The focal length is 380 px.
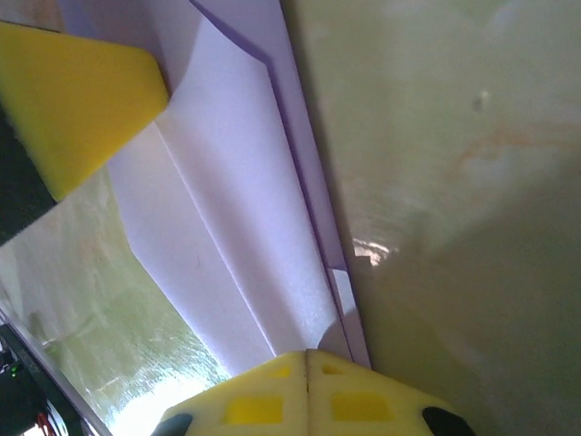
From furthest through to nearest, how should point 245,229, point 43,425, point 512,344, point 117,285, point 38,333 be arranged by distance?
1. point 43,425
2. point 38,333
3. point 117,285
4. point 245,229
5. point 512,344

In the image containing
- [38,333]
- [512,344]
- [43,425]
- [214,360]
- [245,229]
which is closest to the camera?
[512,344]

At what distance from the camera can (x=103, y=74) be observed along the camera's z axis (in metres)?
0.085

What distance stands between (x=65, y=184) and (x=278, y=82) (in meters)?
0.050

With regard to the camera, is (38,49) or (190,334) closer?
(38,49)

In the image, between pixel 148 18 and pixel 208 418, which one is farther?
pixel 148 18

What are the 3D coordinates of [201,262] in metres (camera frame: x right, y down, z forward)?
(-0.027, 0.013, 0.114)

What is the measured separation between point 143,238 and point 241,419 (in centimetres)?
8.4

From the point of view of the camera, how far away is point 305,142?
0.248 ft

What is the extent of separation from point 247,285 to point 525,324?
0.064 metres

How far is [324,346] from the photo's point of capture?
0.280 feet

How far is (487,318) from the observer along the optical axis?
62mm

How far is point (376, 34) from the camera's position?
0.061m

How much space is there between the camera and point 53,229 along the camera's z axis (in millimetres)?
209

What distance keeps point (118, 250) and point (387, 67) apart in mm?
134

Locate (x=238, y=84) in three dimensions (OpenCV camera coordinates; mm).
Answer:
(-11, -29, 81)

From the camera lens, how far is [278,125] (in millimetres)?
77

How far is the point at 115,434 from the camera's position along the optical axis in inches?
9.76

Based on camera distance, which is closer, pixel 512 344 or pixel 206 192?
pixel 512 344

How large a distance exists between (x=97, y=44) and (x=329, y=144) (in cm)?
5.7

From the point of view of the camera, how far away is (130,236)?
0.144 m

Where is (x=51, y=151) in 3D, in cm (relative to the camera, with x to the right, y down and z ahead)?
(-4.8, -1.3, 7.6)
